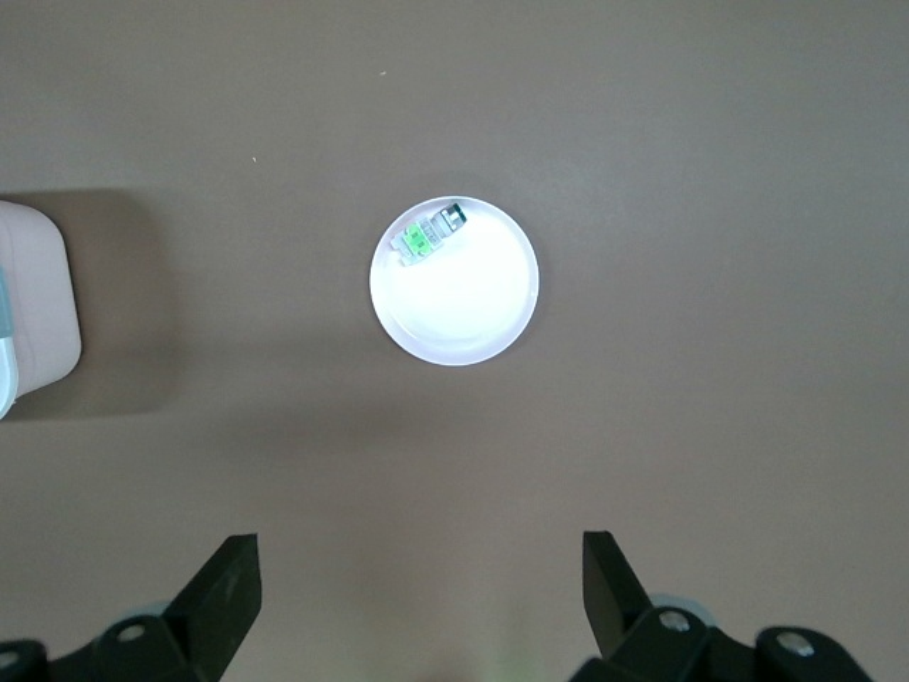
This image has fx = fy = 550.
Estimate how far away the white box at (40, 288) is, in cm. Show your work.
Actual size: about 18.4 cm
Edges: (40, 213), (40, 387)
Size in pixels = 387 - 213 = 174 px
Depth = focal length * actual size / size in pixels = 550 * 18.4 / 174 = 58.2 cm
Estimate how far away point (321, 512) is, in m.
0.662
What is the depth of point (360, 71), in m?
0.583
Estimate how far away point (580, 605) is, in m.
0.680
